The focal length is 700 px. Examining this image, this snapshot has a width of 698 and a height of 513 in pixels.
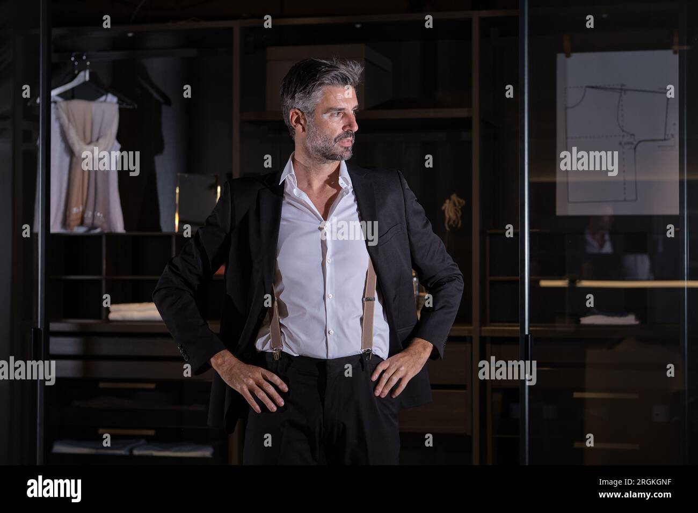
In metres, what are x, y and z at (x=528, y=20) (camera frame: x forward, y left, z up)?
(3.21, -0.82, 1.08)

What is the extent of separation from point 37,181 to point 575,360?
255 cm

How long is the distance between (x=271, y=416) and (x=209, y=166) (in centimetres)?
215

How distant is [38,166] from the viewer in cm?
295

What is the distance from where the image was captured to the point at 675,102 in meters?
3.18

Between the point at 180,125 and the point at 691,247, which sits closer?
the point at 691,247

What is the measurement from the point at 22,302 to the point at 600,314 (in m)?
2.59

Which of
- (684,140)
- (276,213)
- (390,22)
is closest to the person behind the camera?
(276,213)

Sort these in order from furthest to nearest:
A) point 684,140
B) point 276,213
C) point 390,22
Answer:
1. point 390,22
2. point 684,140
3. point 276,213

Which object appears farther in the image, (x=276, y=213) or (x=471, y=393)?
(x=471, y=393)

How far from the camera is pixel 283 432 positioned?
2064mm

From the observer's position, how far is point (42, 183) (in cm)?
286

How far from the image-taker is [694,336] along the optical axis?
2.84 meters

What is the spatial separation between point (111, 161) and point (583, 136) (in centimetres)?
243

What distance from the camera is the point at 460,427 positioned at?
11.3 ft

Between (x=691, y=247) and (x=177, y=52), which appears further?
(x=177, y=52)

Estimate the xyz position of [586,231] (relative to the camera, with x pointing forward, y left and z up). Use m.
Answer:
(3.40, -1.15, 0.12)

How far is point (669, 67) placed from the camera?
320cm

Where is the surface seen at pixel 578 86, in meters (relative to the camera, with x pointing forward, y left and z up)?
(3.40, -1.11, 0.83)

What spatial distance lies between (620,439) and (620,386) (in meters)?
0.24

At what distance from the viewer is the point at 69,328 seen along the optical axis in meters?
3.64

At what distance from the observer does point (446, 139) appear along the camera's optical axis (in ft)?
12.1

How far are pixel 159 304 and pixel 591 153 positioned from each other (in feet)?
7.18
